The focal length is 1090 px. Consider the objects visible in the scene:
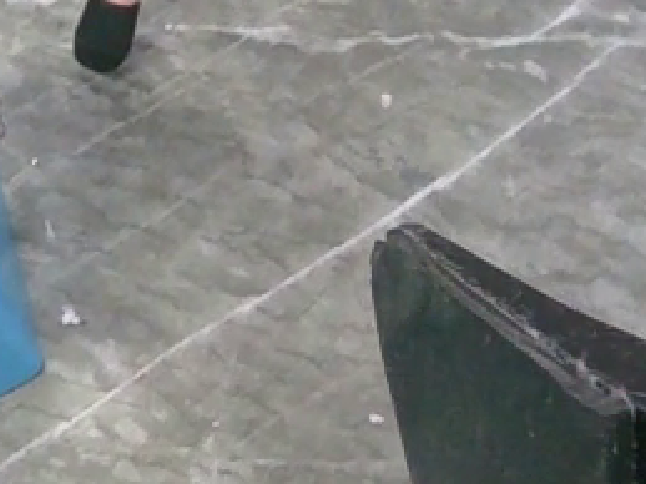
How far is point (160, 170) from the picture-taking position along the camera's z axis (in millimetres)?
359

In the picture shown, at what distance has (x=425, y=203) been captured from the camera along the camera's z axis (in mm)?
371

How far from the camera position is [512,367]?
10.6 centimetres

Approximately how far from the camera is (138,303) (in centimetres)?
34.3

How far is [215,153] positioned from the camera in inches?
14.33

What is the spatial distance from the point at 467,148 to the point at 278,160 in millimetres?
64

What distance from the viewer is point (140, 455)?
1.077ft

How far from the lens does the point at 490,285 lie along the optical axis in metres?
0.122

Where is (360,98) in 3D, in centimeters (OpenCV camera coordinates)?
(1.2, -5.0, 38.0)

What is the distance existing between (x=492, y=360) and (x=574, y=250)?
269 millimetres

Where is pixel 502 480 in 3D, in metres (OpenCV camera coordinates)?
(0.016, 0.022, 0.112)

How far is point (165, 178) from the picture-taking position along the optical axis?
14.10 inches

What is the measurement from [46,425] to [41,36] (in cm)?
13.5

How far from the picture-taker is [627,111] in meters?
0.395

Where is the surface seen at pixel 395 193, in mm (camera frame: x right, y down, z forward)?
(22, -17, 370)

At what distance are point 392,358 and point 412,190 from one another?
0.749ft
